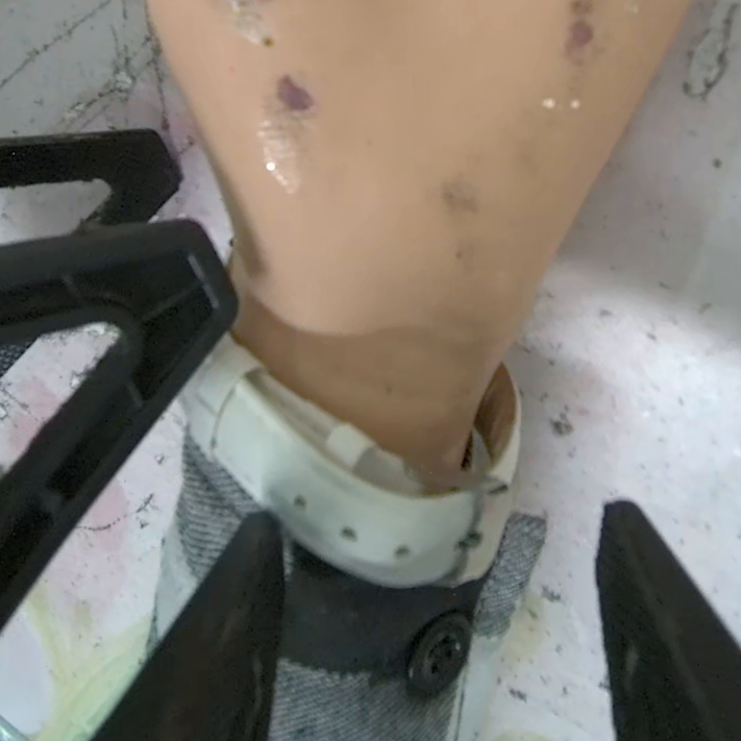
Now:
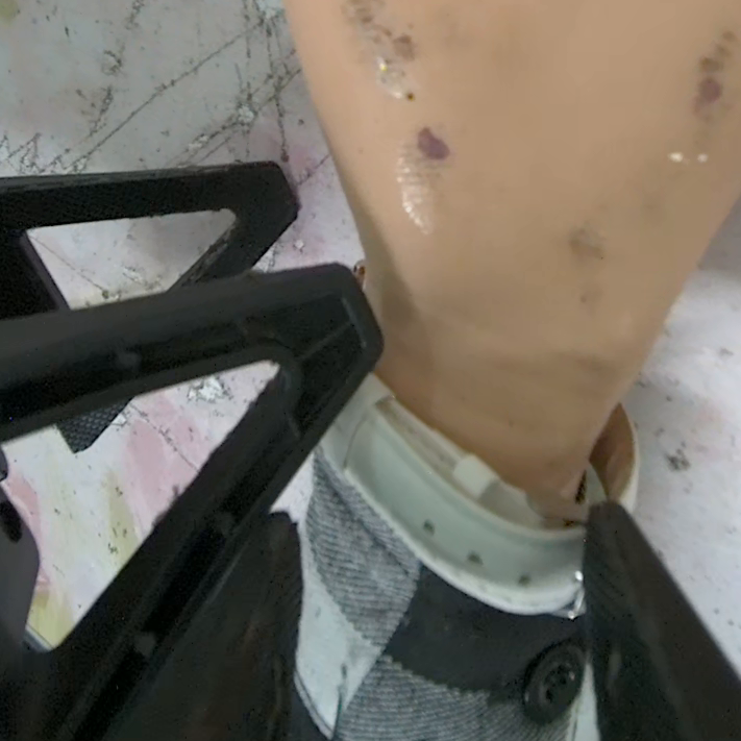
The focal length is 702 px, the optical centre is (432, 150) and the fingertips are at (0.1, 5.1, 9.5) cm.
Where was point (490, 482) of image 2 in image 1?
[366, 450]
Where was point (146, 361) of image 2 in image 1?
out of view
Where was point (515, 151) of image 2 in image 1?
[383, 100]
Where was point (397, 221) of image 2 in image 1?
[259, 179]
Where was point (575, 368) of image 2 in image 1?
[452, 328]
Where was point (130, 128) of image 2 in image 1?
[2, 98]
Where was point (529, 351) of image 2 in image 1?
[404, 313]
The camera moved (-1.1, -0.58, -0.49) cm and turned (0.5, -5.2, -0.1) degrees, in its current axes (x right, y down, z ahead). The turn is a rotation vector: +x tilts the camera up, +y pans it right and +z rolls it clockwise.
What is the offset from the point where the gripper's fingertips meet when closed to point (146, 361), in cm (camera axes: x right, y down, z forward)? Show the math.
In image 1: out of view, so can't triangulate
Depth by eye ≈ 9.1 cm
Right of the camera = (x - centre x) × depth / focal length = (146 - 432) × 9.1 / 702 = -3.7 cm
Down from the camera = (y - centre y) × depth / focal length = (361 - 150) × 9.1 / 702 = 2.7 cm
From the fingertips = (right, down, depth) - fingertips = (-3.7, 2.7, 9.1) - (0.1, 5.1, 9.5) = (-3.8, -2.4, -0.4) cm
Would the fingertips close on that exact spot? no
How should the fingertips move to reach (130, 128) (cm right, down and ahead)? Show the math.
In image 1: (2, 98)
Lens distortion: small
With the camera's turn undone = (2, 98) rotated by (-0.5, 5.2, 0.1) degrees = (86, 106)
Disparity in x = 86 - 130 = -44 px
Pixels from centre = 86 - 432 = -346 px
Depth = (focal length × move right - pixels from centre × move ahead) / disparity = (702 × (-1.1) - (-346) × (-0.49)) / (-44) = (-772.2 - 169.54) / (-44) = -941.74 / (-44) = 21.4 cm
Right of the camera = (x - centre x) × depth / focal length = (130 - 432) × 21.4 / 702 = -9.2 cm
Down from the camera = (y - centre y) × depth / focal length = (128 - 150) × 21.4 / 702 = -0.7 cm
From the fingertips = (right, down, depth) - fingertips = (-9.2, -0.7, 21.4) - (0.1, 5.1, 9.5) = (-9.3, -5.8, 11.9) cm
Would the fingertips close on that exact spot? no
